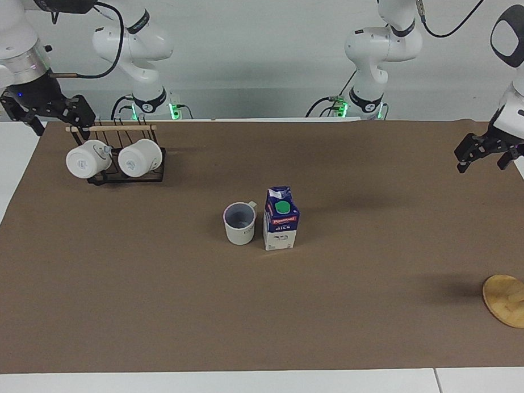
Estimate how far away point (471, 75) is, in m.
1.877
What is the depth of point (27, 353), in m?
0.791
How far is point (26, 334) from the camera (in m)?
0.816
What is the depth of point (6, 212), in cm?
100.4
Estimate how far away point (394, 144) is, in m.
1.186
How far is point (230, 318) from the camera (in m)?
0.847
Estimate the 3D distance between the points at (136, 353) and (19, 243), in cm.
46.0
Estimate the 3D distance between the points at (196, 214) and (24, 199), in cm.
51.6
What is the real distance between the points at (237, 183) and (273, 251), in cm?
26.0
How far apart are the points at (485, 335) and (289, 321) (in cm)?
47.3
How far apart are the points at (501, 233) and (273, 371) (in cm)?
75.0
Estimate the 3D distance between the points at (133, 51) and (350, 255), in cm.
89.9
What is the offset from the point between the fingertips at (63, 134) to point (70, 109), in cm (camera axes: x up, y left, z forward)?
3.0, -5.8, -8.3
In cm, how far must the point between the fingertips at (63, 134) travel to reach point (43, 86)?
15.4
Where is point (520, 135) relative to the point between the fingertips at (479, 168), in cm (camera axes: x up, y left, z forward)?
4.5, 4.9, -18.7
